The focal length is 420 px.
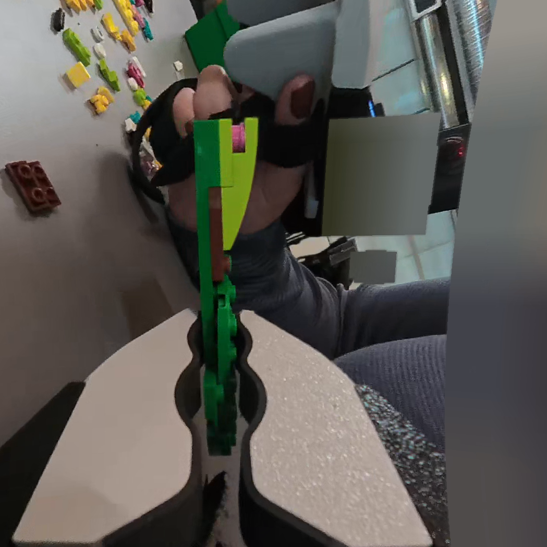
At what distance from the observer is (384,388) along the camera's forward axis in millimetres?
302

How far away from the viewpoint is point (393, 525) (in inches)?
2.48

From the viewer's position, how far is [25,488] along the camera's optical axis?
61 mm

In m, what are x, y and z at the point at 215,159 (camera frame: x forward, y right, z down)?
(0.113, -0.016, -0.028)

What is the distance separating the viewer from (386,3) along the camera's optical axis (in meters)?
0.175

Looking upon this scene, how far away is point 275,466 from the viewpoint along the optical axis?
0.072 meters

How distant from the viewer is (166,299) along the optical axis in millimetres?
223

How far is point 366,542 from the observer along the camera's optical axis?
60mm

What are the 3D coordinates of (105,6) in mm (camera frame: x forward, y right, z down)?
(313, -119, -179)

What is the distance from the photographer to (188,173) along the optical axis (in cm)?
19.0

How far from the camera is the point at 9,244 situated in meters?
0.123
